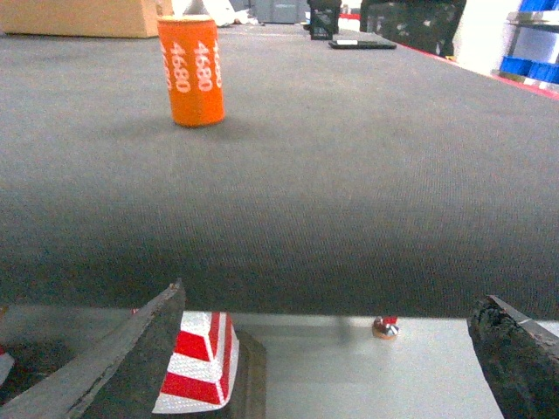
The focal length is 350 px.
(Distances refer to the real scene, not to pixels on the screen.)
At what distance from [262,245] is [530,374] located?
14.4cm

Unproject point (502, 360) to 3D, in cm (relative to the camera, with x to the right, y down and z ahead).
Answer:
(5.3, 3.6, 8.6)

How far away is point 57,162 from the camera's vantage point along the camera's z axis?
240 mm

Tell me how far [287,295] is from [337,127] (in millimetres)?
175

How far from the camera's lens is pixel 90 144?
0.881 ft

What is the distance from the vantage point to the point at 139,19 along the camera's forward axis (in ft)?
3.33

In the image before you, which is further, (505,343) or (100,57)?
(100,57)

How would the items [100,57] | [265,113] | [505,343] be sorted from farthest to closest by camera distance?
[100,57], [265,113], [505,343]

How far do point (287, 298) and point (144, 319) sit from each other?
138 millimetres

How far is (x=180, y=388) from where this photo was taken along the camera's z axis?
0.75 meters

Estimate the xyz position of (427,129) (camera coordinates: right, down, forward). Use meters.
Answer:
(0.130, -0.080, 0.321)

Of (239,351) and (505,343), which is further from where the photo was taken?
(239,351)

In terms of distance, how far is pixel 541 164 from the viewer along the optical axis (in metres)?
0.26

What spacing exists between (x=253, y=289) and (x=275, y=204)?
5.2 centimetres

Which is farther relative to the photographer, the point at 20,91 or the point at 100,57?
the point at 100,57

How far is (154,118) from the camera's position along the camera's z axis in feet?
1.08

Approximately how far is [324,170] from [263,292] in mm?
90

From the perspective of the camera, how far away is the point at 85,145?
26.6 centimetres

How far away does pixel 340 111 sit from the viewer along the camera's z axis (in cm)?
36.8

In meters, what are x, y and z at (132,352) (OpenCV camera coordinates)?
(-0.032, 0.029, 0.074)

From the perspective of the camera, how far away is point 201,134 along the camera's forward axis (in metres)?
0.29

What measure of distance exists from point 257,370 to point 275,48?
85.0 cm

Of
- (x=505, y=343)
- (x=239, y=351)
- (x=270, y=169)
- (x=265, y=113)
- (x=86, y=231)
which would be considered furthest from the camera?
(x=239, y=351)
